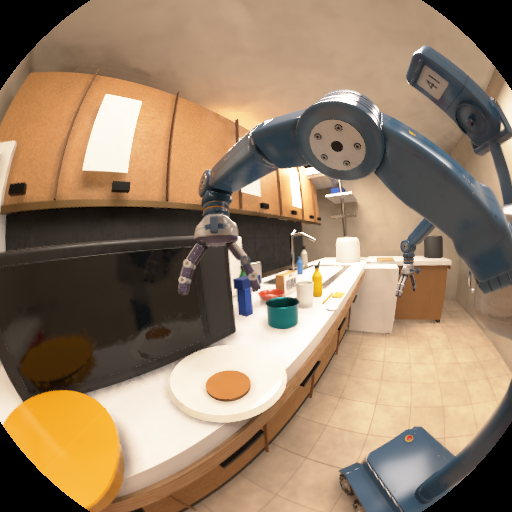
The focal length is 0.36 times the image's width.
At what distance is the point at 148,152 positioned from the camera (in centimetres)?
87.5

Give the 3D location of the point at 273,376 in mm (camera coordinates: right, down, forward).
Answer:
(41, 280, 363)

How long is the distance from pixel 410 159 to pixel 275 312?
618 millimetres

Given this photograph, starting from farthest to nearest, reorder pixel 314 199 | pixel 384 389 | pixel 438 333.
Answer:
pixel 314 199 > pixel 438 333 > pixel 384 389

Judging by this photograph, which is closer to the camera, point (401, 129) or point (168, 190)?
point (401, 129)

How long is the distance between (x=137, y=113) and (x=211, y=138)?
2.193ft

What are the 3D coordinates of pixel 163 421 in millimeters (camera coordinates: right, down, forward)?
(-180, 322, 221)

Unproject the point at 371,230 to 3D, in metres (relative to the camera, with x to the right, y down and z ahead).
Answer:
(2.213, -0.489, 3.022)

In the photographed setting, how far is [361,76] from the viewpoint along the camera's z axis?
0.872 metres

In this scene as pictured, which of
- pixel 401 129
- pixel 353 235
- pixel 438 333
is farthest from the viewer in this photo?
pixel 353 235

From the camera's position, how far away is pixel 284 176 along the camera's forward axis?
216.3 centimetres

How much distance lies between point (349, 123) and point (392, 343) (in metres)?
2.369

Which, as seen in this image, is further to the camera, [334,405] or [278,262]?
[278,262]

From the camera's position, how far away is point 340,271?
164.8cm

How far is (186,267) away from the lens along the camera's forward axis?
0.345m

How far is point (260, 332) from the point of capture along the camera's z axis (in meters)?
0.637

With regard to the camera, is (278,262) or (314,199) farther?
(314,199)

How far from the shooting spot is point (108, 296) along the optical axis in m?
0.312

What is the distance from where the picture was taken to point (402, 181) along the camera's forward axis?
0.454 ft

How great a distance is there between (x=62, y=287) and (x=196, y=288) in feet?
1.201

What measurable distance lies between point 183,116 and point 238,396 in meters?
1.607

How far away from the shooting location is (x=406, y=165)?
0.399ft

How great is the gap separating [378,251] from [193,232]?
3.274 meters
